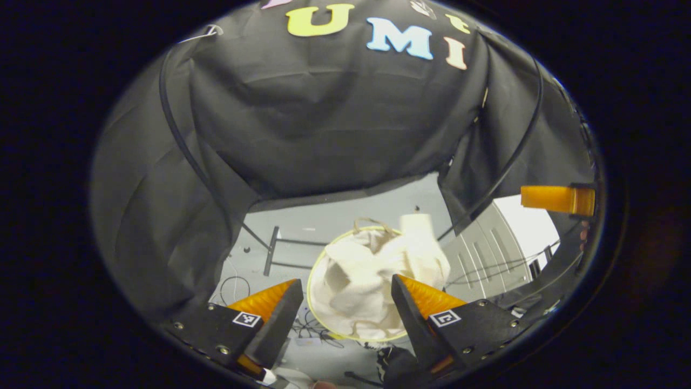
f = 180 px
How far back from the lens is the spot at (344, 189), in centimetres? 116.9 cm
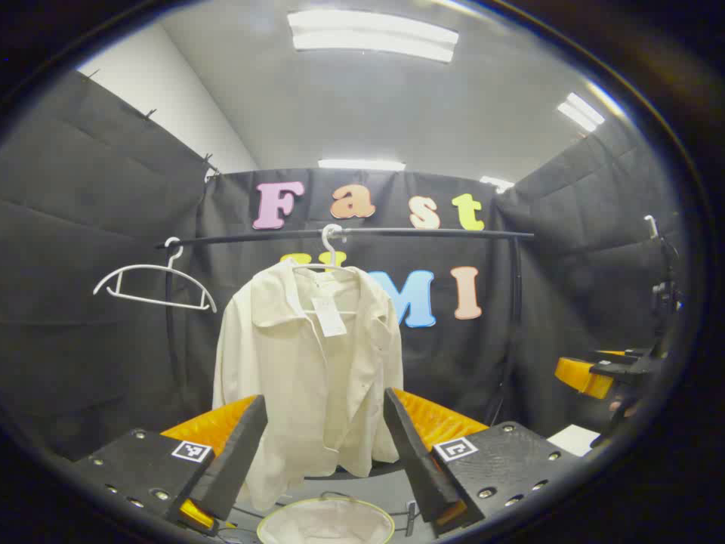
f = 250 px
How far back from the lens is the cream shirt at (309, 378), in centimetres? 37.9 cm
